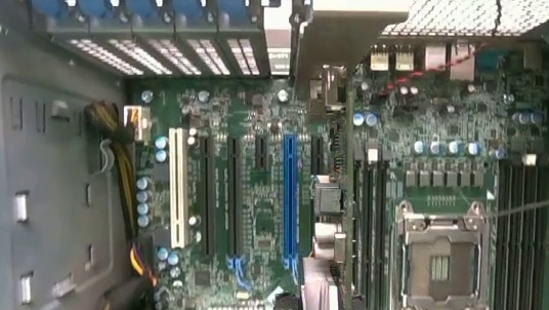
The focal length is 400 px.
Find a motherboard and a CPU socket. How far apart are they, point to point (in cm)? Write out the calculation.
Motherboard: pixel (455, 150), depth ~ 29.7 cm
CPU socket: pixel (438, 261), depth ~ 30.8 cm
Difference in the image plane ~ 8.4 cm
Depth difference = 30.8 - 29.7 = 1.1 cm
Distance = sqrt(difference in the image plane**2 + depth difference**2) = sqrt(8.4**2 + 1.1**2) = 8.5 cm
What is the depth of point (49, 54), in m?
0.204
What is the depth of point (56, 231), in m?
0.212
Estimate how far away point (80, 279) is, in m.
0.234
